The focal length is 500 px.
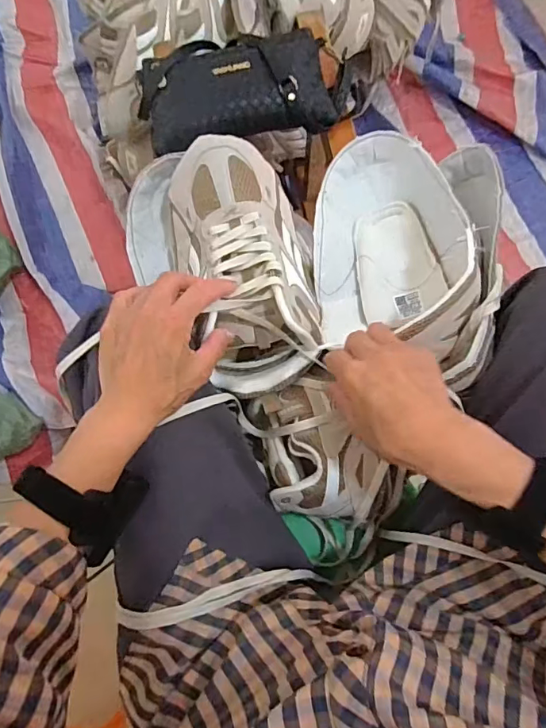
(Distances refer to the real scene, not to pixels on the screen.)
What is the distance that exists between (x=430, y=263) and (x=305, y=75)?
0.878ft

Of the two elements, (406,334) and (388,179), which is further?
(388,179)

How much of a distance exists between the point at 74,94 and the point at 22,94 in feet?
0.34

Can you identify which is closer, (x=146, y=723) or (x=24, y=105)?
(x=146, y=723)

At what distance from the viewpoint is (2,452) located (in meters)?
0.72

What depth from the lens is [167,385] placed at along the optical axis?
0.37 m

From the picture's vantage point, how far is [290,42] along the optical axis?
565 millimetres

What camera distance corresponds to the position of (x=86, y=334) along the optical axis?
1.394 feet

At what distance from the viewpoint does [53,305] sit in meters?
0.84

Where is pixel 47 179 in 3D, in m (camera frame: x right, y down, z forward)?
(-0.432, -0.354, 0.934)

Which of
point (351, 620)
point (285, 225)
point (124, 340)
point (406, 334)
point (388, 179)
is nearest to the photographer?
point (351, 620)

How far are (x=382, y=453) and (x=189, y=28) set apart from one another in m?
0.63

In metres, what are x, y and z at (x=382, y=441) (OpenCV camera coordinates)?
(0.077, 0.054, 0.350)

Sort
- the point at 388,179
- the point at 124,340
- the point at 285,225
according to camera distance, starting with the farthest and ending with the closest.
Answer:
the point at 388,179 > the point at 285,225 > the point at 124,340

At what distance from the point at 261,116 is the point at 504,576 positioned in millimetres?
517

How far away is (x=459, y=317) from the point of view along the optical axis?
17.11 inches

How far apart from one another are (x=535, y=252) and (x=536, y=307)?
0.58 metres

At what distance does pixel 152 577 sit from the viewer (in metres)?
0.38

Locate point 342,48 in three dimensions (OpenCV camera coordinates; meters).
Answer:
(0.104, -0.475, 0.745)

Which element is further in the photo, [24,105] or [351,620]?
[24,105]

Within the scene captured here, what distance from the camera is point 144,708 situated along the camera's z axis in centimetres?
37.5

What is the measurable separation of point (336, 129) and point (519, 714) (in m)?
0.57

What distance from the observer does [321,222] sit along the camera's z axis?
0.51 metres
